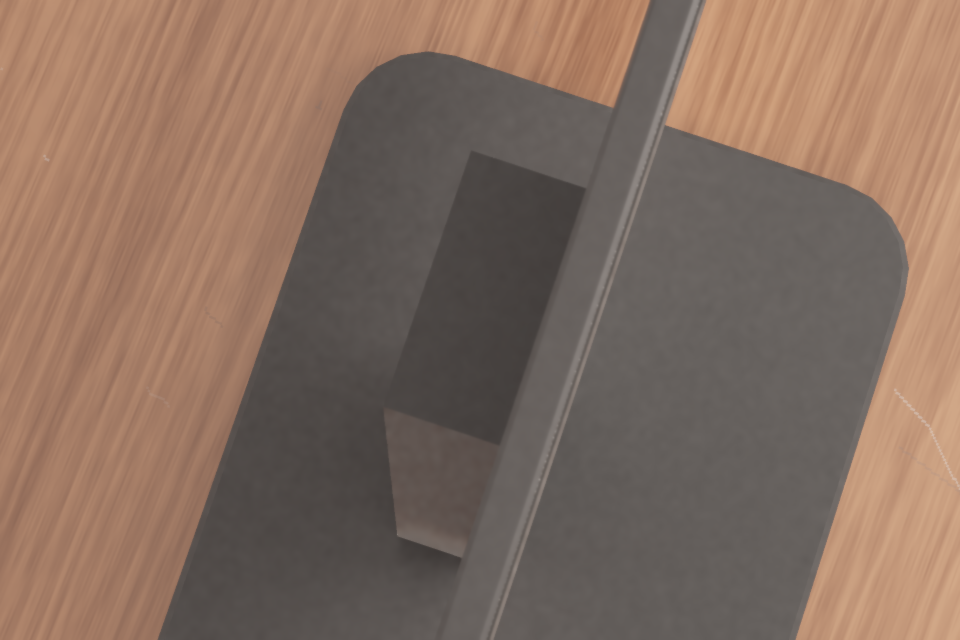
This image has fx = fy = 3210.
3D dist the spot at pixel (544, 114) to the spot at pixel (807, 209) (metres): 0.080
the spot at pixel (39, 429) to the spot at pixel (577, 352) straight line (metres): 0.411
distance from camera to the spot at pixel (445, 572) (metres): 0.902
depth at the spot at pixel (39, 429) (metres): 0.917
